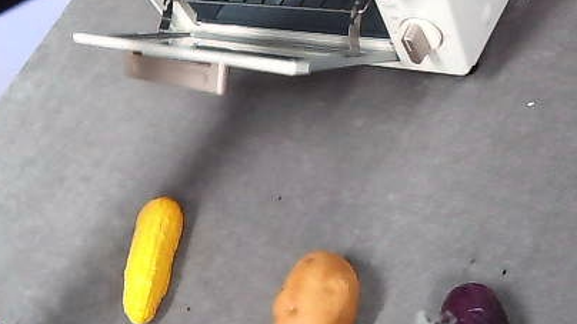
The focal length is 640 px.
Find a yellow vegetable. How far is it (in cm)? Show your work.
Location: (159, 220)
Edges: (135, 322), (166, 198)
Apparent span = √((166 - 135)² + (322 - 198)²) = 128 px
Actual span ≈ 13.0 cm
Distance from the camera = focal length · actual span / apparent span = 640 · 13.0 / 128 = 65.0 cm
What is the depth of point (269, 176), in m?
0.65
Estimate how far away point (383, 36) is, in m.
0.59
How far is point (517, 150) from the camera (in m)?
0.53
